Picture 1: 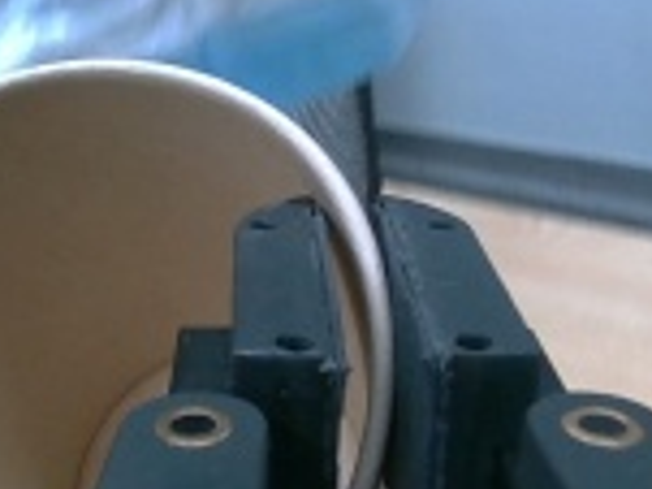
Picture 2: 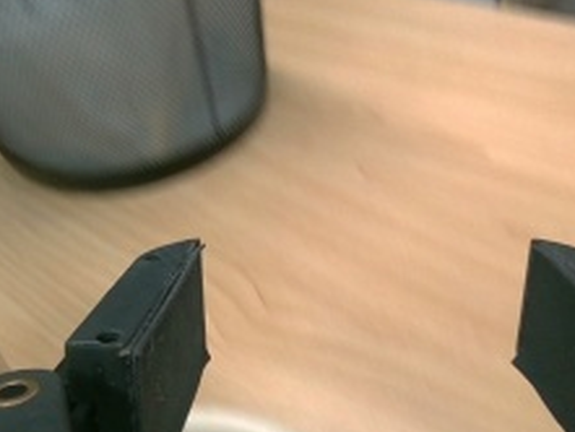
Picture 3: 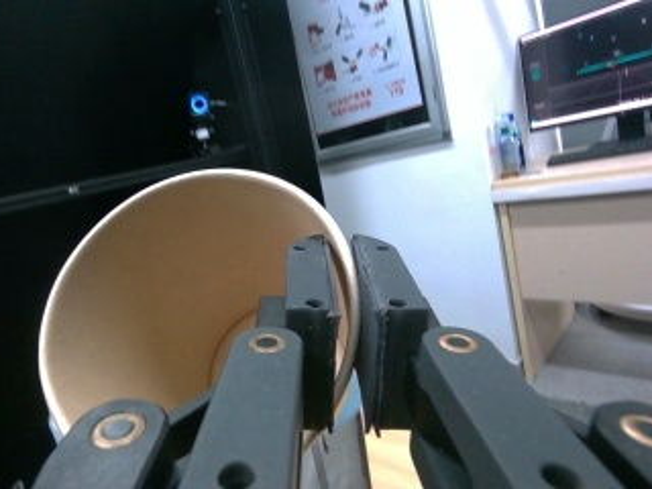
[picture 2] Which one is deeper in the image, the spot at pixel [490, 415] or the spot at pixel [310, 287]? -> The spot at pixel [310, 287]
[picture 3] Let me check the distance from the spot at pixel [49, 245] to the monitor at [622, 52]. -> About 188.7cm
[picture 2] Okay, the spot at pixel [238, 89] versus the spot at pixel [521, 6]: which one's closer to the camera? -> The spot at pixel [238, 89]
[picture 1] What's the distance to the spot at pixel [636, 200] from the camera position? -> About 177.1cm
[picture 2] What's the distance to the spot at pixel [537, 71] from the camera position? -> About 39.6cm
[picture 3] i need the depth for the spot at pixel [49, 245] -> About 119.6cm
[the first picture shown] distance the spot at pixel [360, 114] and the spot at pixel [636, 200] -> About 151.5cm
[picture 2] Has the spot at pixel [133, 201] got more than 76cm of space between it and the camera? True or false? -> False
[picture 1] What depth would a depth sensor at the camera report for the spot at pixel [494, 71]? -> About 182.6cm
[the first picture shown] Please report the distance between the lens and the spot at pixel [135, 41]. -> About 22.6cm
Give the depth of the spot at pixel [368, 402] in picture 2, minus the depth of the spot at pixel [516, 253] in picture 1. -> -33.4cm
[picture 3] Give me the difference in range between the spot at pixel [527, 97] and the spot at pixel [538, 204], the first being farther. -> About 28.2cm
